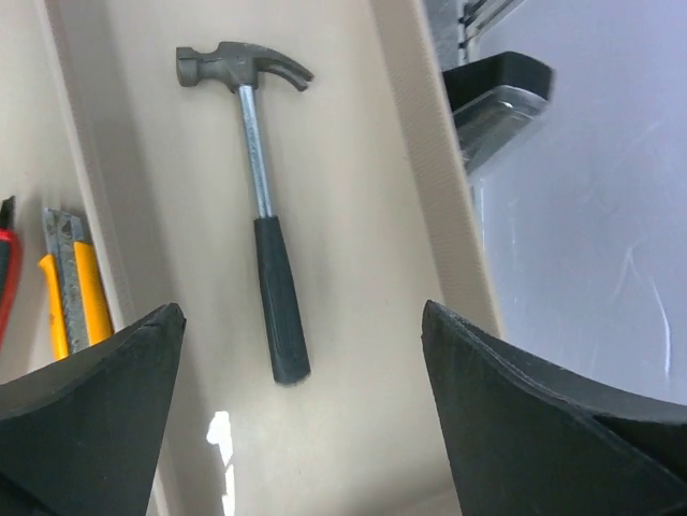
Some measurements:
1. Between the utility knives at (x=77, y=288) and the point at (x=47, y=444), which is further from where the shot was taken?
The utility knives at (x=77, y=288).
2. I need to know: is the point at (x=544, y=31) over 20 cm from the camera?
Yes.
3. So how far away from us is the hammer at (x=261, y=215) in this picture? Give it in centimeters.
Approx. 23.1 cm.
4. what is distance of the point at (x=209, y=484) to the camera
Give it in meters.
Approx. 0.215 m.
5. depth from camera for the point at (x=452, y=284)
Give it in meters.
Approx. 0.248 m.
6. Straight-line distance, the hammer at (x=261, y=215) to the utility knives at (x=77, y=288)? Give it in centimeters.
Approx. 11.5 cm.
